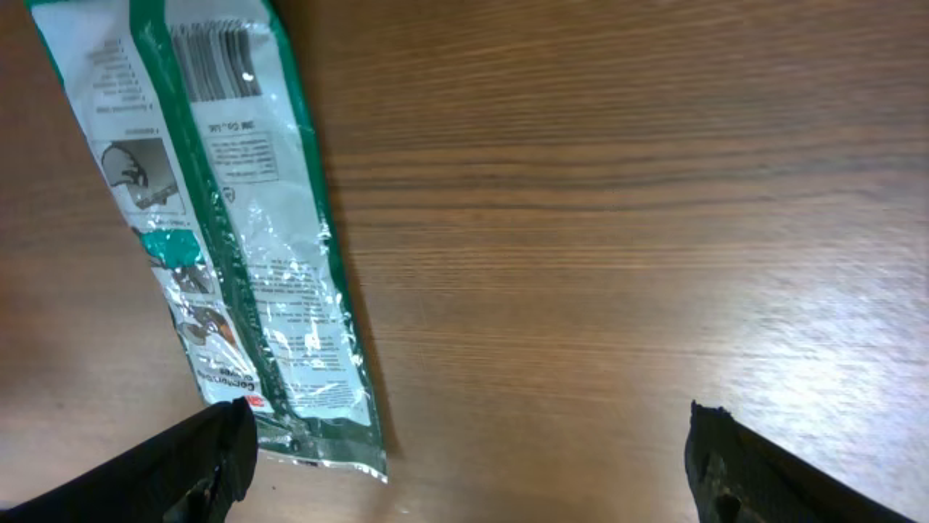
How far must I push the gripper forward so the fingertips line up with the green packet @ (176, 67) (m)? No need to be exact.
0.15 metres from the fingertips.

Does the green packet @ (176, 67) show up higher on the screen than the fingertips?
Yes.

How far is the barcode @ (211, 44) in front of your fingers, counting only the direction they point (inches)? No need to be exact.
Something like 6 inches.

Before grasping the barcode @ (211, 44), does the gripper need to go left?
yes

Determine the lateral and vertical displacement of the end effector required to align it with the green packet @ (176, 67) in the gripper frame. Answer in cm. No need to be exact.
Shift 13 centimetres left and 6 centimetres up.

